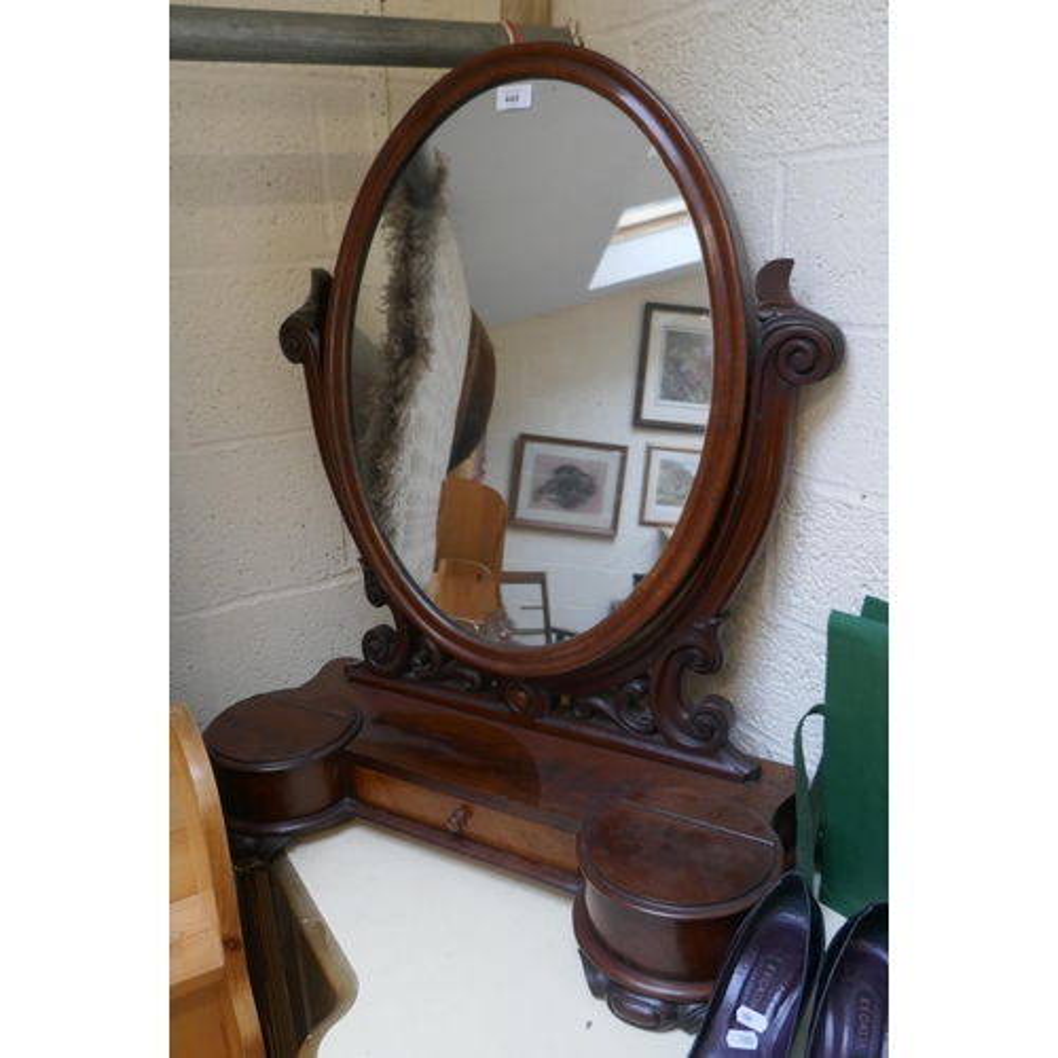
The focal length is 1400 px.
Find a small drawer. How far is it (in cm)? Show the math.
Pixel: (468, 819)
Edge pixels: (354, 781), (576, 855)
Apparent span = √((576 − 354)² + (855 − 781)²) = 234 px
Actual span ≈ 23.0 cm
Depth = focal length × actual span ÷ apparent span = 1400 × 23.0 ÷ 234 = 137.6 cm
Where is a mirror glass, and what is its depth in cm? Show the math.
Pixel: (532, 360)
Edge pixels: (519, 644), (544, 81)
Apparent span = √((544 − 519)² + (644 − 81)²) = 564 px
Actual span ≈ 57.0 cm
Depth = focal length × actual span ÷ apparent span = 1400 × 57.0 ÷ 564 = 141.5 cm
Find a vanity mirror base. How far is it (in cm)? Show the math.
Pixel: (519, 819)
Edge pixels: (223, 714), (756, 900)
Apparent span = √((756 − 223)² + (900 − 714)²) = 565 px
Actual span ≈ 55.0 cm
Depth = focal length × actual span ÷ apparent span = 1400 × 55.0 ÷ 565 = 136.3 cm
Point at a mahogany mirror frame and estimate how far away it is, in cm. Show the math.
Pixel: (728, 362)
Edge pixels: (551, 680), (557, 45)
Apparent span = √((557 − 551)² + (680 − 45)²) = 635 px
Actual span ≈ 61.8 cm
Depth = focal length × actual span ÷ apparent span = 1400 × 61.8 ÷ 635 = 136.3 cm
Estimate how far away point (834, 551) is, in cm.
135.7
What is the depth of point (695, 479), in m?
1.32
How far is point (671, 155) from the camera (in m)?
1.30
